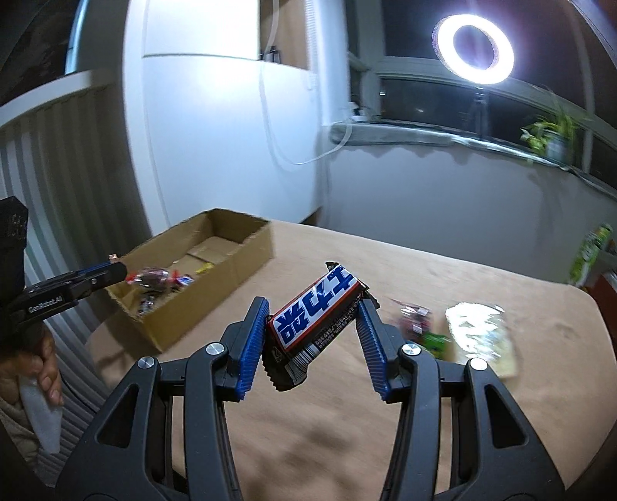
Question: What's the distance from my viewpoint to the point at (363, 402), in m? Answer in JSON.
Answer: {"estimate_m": 0.179}

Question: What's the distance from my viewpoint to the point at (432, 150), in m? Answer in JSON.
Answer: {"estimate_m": 0.640}

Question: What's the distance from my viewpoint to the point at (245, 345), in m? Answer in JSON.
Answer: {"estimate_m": 0.080}

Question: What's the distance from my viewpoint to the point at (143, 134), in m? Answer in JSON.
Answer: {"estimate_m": 0.282}

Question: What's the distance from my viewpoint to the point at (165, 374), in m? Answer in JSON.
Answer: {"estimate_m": 0.063}

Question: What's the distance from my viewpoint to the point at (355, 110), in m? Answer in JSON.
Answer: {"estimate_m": 0.988}

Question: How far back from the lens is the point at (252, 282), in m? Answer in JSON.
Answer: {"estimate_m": 0.343}

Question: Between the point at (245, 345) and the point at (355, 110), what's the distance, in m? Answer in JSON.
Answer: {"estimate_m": 1.154}

